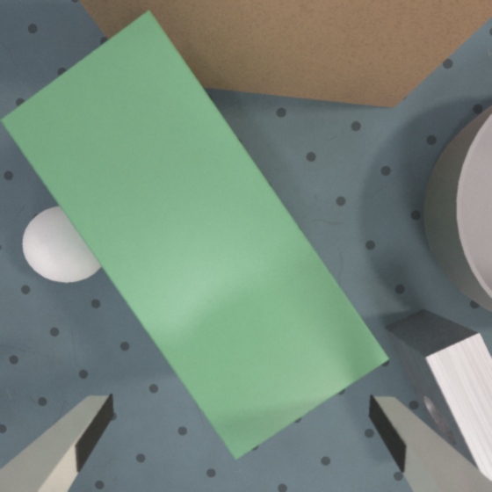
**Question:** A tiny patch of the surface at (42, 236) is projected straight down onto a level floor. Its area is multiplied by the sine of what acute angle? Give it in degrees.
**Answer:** 79

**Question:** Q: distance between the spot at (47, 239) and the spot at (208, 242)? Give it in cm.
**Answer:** 9.8

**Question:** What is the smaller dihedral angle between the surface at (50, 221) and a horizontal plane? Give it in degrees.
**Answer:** 34

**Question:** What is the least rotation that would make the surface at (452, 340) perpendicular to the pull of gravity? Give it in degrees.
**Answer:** 89

